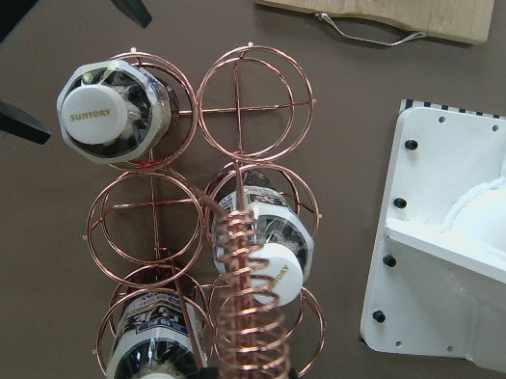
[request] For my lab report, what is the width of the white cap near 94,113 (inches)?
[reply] It measures about 1.4 in.
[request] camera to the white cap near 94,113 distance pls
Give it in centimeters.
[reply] Estimated at 23.3 cm.
